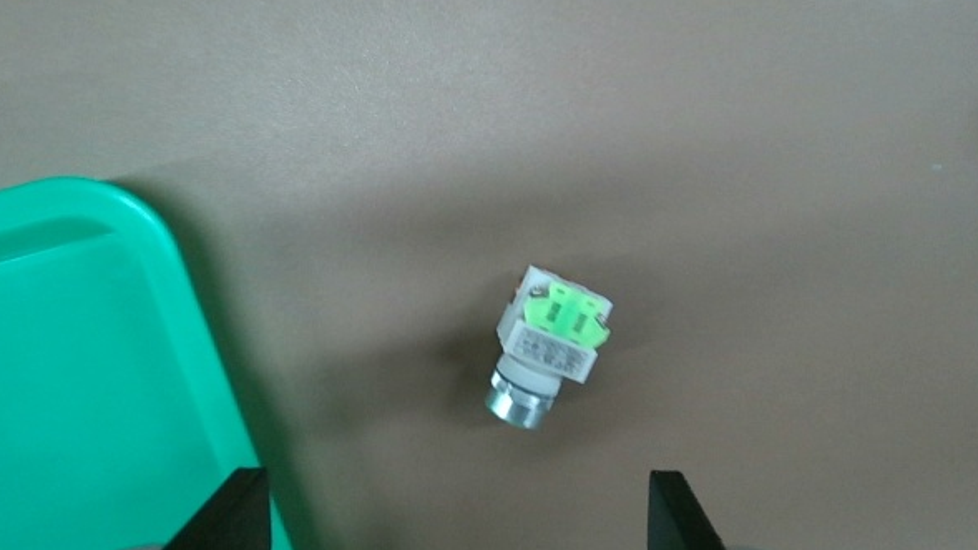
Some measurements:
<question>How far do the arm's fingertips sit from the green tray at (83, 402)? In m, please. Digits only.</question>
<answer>0.199</answer>
